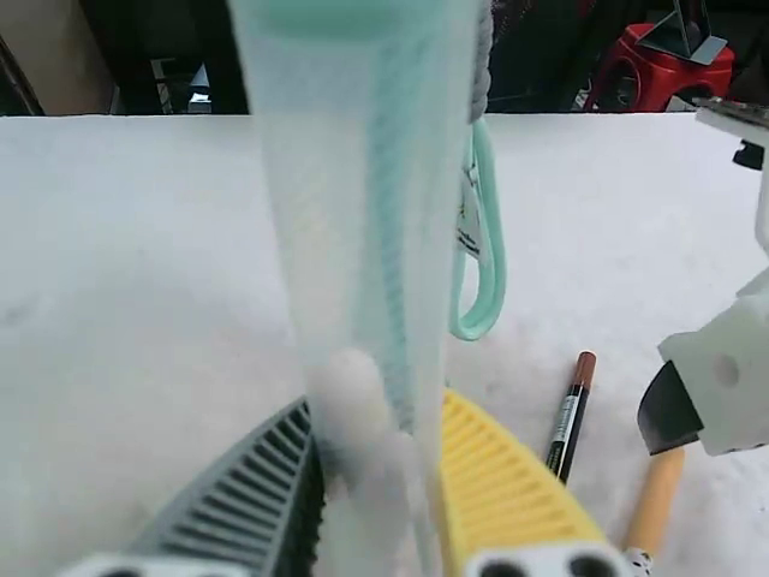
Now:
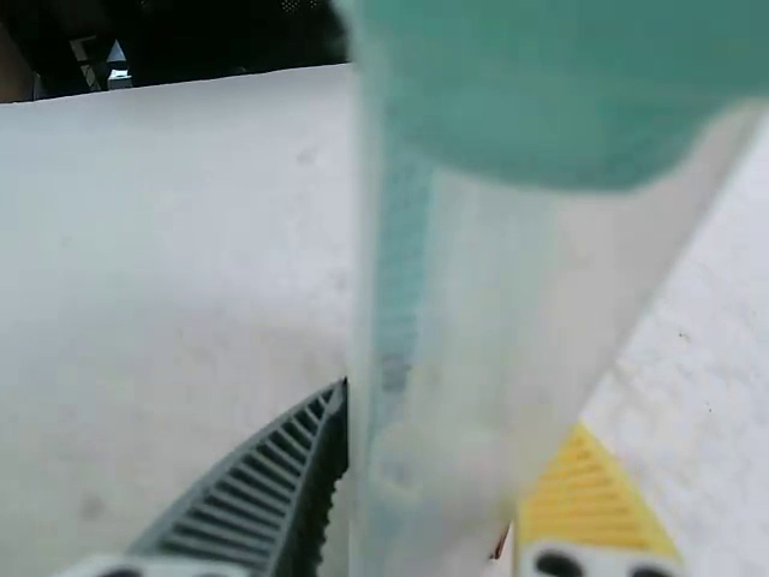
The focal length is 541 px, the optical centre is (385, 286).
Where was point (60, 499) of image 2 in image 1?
[101, 500]
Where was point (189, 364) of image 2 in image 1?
[239, 384]
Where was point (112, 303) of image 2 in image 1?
[173, 315]
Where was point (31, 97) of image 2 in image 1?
[110, 110]
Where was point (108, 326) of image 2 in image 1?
[168, 336]
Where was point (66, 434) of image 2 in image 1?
[115, 436]
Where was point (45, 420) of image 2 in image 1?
[97, 419]
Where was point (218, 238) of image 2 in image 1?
[279, 265]
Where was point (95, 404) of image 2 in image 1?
[146, 411]
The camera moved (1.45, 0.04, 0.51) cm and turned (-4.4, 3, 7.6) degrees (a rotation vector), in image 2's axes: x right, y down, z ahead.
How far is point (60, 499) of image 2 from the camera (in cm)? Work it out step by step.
Match in image 1: (101, 500)
Lens distortion: small
Corrected for the turn = (101, 500) rotated by (4.4, -3, -7.6) degrees = (102, 496)
Shift in x = 102 - 60 = 42 px
Pixels from centre = 102 - 385 = -283 px
Depth = (focal length · move right - pixels from centre · move ahead) / shift = (541 · 1.45 - (-283) · 0.51) / 42 = (784.45 - (-144.33)) / 42 = 928.78 / 42 = 22.1 cm
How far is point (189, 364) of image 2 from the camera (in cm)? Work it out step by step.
Match in image 1: (239, 384)
Lens distortion: small
Corrected for the turn = (239, 384) rotated by (4.4, -3, -7.6) degrees = (222, 363)
Shift in x = 222 - 189 = 33 px
Pixels from centre = 222 - 385 = -163 px
Depth = (focal length · move right - pixels from centre · move ahead) / shift = (541 · 1.45 - (-163) · 0.51) / 33 = (784.45 - (-83.13)) / 33 = 867.58 / 33 = 26.3 cm
